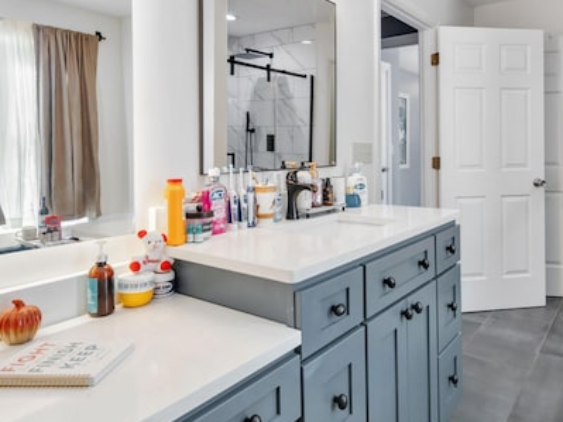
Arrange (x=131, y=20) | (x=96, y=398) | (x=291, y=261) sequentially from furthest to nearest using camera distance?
(x=131, y=20)
(x=291, y=261)
(x=96, y=398)

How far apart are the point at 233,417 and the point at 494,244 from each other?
2729 millimetres

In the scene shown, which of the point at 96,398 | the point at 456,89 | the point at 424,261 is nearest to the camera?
the point at 96,398

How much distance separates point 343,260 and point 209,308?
359 millimetres

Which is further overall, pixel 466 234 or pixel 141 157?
pixel 466 234

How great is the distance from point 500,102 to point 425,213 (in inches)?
67.0

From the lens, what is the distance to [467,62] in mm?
2906

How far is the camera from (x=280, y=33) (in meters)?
1.73

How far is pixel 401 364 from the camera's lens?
1.41 metres

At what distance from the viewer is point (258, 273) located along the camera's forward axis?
1057 millimetres

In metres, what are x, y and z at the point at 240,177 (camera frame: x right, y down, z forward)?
(-0.14, -0.12, 1.58)

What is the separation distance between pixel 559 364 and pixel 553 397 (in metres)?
0.35

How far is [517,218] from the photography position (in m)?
3.02

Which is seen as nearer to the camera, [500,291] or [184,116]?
[184,116]

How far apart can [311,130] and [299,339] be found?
1.14m

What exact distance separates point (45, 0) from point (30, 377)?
85 centimetres

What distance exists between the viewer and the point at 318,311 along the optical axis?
106cm

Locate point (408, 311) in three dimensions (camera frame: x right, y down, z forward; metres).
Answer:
(0.42, 0.32, 1.42)

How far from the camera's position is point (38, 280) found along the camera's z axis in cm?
115

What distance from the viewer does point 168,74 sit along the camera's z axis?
4.51 feet

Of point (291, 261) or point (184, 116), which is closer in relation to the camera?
point (291, 261)

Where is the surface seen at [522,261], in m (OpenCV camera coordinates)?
(1.74, 0.37, 3.05)

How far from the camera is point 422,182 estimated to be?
10.1 feet
